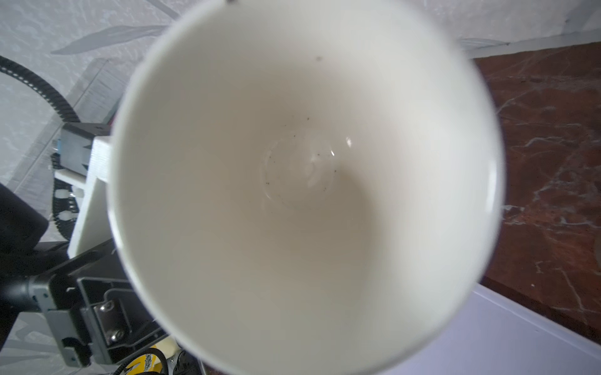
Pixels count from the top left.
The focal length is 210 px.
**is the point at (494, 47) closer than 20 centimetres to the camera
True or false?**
false

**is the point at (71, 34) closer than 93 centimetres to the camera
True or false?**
true

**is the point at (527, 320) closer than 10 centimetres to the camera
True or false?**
false

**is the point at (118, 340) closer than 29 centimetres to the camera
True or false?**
true

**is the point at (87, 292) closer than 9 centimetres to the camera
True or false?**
false

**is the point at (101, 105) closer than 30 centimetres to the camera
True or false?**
false

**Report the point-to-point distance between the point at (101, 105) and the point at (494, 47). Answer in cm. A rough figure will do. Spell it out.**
seventy-one centimetres

